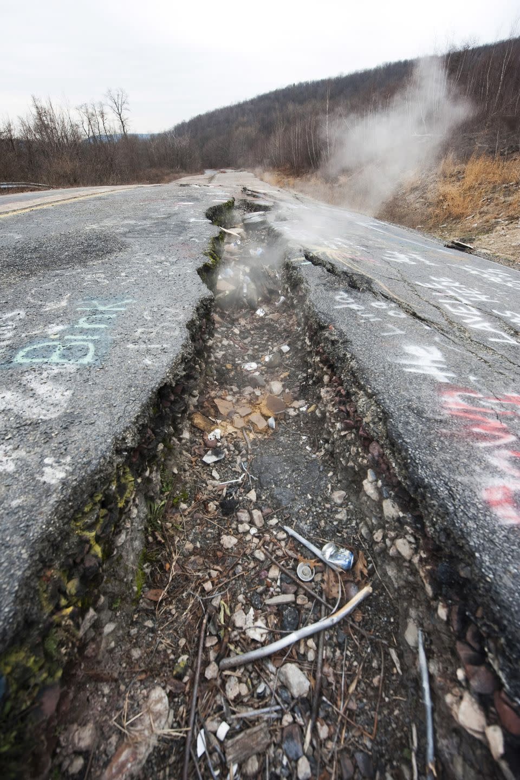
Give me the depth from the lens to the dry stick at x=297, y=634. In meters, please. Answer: Roughly 1.154 meters.
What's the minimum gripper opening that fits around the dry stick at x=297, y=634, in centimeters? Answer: About 2.3 centimeters across.
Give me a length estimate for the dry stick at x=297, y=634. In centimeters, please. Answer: Somewhere around 45.0 centimeters.
